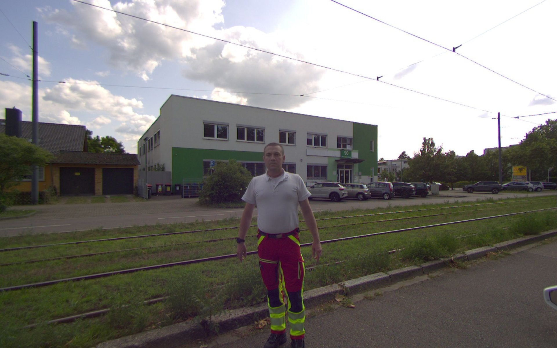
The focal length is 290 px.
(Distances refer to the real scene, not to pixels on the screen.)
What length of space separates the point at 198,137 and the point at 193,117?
1974 millimetres

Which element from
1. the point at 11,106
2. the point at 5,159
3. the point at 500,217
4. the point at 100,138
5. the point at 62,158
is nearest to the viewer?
the point at 500,217

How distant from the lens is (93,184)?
78.7ft

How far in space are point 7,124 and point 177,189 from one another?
51.5ft

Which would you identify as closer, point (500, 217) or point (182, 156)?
point (500, 217)

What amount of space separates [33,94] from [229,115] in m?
16.0

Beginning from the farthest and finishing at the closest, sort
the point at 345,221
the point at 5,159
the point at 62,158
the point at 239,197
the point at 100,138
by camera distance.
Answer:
1. the point at 100,138
2. the point at 62,158
3. the point at 5,159
4. the point at 345,221
5. the point at 239,197

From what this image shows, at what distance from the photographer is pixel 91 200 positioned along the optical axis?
63.6 feet

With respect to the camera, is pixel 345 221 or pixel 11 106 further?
pixel 11 106

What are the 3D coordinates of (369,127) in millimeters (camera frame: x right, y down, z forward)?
(13054, -6833, 41986)

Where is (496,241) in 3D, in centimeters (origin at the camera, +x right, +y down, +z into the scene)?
(468, 136, 618)

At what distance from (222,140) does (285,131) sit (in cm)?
800

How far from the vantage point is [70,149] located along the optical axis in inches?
1031

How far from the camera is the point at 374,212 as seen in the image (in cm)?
1202

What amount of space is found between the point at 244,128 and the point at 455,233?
87.7ft

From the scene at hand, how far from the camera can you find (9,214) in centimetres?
1246

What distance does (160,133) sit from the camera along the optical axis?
31.4 meters

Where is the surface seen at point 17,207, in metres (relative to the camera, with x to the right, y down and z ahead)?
(-14.44, 1.64, 15.67)

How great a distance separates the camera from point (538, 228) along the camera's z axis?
309 inches

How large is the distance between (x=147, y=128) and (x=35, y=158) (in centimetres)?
2819

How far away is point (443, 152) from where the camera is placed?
4273 cm

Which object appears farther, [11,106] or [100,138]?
[100,138]

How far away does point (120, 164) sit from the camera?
82.3 ft
